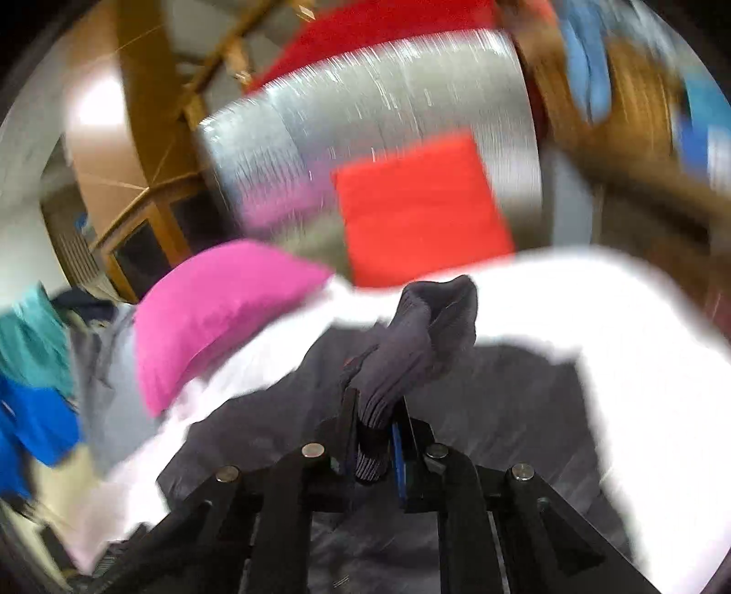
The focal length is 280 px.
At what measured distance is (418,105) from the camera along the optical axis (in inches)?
23.43

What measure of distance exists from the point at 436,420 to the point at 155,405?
43.0cm

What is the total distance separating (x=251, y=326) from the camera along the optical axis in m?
0.426

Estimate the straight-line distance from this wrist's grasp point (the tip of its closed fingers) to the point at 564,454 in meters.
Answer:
0.219

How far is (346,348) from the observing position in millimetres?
451

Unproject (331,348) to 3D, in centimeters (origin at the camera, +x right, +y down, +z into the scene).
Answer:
(-6.2, 4.7, 45.5)

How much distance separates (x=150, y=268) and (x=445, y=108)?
1.011 m

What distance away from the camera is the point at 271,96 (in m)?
0.576

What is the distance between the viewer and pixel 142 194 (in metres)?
0.531

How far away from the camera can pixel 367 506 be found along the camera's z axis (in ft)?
0.758

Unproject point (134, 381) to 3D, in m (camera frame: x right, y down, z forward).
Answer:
(-0.504, 0.132, 0.437)

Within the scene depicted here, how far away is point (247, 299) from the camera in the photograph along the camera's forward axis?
40.9 cm

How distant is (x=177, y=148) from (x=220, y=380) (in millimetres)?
786

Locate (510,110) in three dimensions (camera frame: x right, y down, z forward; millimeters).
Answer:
(398, -593, 557)

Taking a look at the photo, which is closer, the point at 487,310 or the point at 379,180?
the point at 487,310

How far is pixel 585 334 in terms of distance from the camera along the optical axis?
1.133ft

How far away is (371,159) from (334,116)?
169 millimetres

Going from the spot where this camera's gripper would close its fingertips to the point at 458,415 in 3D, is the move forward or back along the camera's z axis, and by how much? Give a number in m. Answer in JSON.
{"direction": "forward", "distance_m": 0.171}

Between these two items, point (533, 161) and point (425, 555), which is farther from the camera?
point (533, 161)

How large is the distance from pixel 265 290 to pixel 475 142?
2.261 feet

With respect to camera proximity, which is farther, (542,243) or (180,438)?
(542,243)

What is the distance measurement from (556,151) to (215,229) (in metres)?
1.122

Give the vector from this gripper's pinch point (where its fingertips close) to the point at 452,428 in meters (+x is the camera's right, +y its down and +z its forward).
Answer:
(0.092, 0.085, 0.160)

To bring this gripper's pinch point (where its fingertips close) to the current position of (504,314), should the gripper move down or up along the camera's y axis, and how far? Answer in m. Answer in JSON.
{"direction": "up", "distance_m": 0.047}

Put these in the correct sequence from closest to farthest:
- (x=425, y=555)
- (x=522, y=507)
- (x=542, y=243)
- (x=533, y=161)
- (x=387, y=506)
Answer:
(x=522, y=507) → (x=425, y=555) → (x=387, y=506) → (x=533, y=161) → (x=542, y=243)

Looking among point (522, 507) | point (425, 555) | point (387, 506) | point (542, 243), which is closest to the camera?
point (522, 507)

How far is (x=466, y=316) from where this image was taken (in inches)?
5.31
